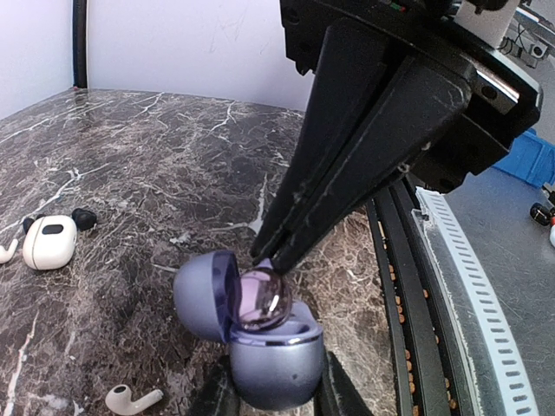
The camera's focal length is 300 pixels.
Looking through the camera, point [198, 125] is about 0.460m away.
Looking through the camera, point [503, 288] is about 0.230m away.
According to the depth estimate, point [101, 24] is 0.602m from the camera.
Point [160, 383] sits 0.139m from the camera.
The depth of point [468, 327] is 0.190m.
